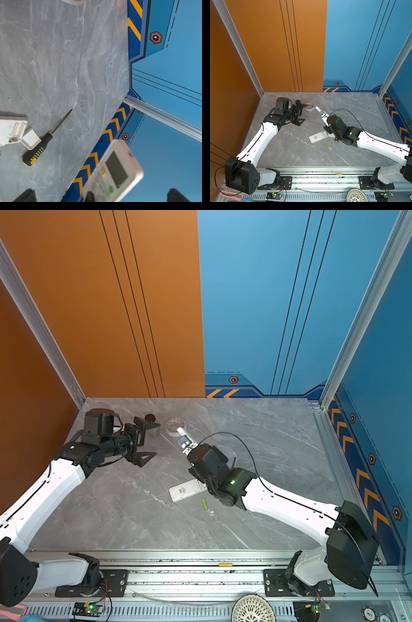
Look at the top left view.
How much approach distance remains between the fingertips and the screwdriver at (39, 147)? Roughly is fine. Around 9in forward.
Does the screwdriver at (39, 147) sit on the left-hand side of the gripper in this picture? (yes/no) Yes
